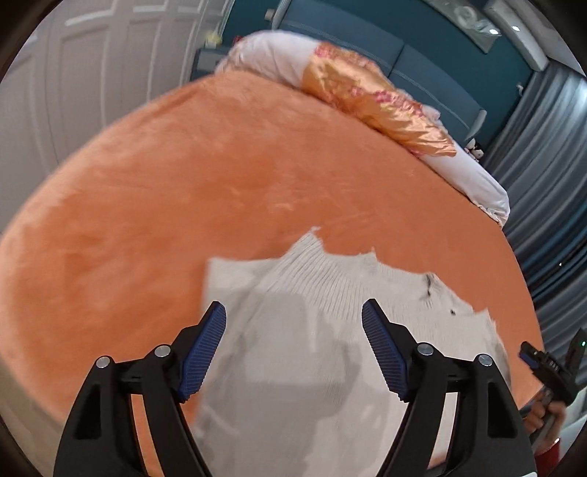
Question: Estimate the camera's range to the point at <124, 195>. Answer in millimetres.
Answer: It's roughly 214 mm from the lens.

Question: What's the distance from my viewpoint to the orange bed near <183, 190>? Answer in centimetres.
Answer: Roughly 25.7 cm from the viewpoint.

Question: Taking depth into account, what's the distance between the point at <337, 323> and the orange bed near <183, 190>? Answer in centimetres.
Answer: Close to 23.9 cm.

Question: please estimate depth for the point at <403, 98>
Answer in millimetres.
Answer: Depth: 713 mm.

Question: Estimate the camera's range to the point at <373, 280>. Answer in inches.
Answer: Approximately 10.8 in.

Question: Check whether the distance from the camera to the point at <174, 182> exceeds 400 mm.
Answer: No.

